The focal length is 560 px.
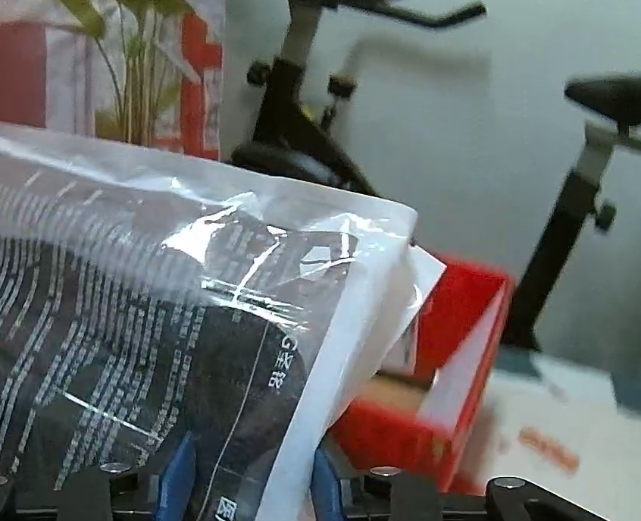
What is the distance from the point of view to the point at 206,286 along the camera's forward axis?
0.518 ft

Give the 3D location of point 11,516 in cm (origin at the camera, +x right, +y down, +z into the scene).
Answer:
(-4.7, 3.9, 7.2)

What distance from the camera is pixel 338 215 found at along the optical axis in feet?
0.53

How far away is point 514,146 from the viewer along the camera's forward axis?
1.17 meters

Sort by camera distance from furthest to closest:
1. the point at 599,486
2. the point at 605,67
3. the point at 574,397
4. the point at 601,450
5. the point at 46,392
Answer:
1. the point at 605,67
2. the point at 574,397
3. the point at 601,450
4. the point at 599,486
5. the point at 46,392

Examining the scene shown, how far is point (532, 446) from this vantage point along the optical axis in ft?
1.42

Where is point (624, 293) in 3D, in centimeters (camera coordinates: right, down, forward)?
(69.1, 6.0, 115.1)

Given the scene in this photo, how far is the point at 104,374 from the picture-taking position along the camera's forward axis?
0.503 ft

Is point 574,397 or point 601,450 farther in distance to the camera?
point 574,397

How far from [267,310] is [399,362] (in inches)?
13.90

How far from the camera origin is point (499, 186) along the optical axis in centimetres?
120.9

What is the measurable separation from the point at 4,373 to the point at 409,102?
1.20 meters

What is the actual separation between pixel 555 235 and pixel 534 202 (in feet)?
0.93

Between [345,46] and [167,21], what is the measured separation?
1.833ft

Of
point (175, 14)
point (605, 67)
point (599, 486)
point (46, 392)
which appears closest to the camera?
point (46, 392)

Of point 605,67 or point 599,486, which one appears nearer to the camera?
point 599,486

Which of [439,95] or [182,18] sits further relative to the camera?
[439,95]

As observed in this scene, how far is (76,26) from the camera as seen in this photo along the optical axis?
0.67m

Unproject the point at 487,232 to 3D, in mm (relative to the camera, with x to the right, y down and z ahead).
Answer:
(378, -67, 1246)

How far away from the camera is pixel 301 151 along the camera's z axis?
3.581 feet

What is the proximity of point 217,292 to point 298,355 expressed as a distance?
0.098ft

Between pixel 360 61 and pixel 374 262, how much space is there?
1.21m

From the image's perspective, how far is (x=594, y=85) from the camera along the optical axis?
81.9 centimetres
